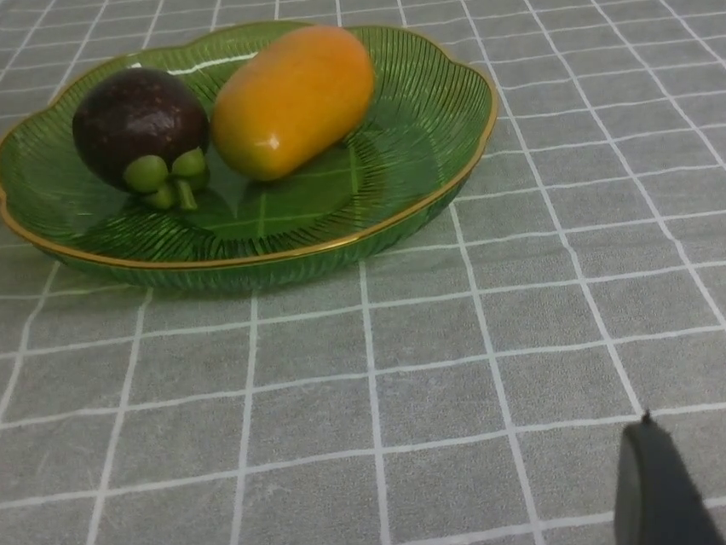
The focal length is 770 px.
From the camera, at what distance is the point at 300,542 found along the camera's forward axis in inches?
9.87

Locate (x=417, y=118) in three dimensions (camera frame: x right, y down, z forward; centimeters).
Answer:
(3.2, -9.0, 45.2)

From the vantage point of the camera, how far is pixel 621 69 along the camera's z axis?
0.488 metres

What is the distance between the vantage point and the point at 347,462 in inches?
10.74

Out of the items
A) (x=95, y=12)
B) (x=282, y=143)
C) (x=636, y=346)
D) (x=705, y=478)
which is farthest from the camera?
(x=95, y=12)

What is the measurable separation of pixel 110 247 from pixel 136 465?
0.136 m

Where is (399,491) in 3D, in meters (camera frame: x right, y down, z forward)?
(0.012, 0.074, 0.261)

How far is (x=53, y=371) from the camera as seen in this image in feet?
1.078

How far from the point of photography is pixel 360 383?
302mm

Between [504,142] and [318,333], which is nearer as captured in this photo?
[318,333]

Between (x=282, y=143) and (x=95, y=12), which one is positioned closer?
(x=282, y=143)

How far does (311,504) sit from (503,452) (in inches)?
2.69

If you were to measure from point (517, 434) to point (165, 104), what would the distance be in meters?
0.236

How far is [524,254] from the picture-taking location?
13.88 inches

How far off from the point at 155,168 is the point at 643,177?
244 mm

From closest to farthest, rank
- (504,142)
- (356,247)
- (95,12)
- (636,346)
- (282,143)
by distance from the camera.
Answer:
(636,346) < (356,247) < (282,143) < (504,142) < (95,12)

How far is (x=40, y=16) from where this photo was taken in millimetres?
667

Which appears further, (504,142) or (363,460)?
(504,142)

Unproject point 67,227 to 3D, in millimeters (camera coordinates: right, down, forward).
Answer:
(-144, -22, 395)

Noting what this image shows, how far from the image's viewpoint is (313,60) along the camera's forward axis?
1.348ft

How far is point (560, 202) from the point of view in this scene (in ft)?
1.253

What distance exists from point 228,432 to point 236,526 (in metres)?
0.041

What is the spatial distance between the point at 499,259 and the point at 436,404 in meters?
0.092
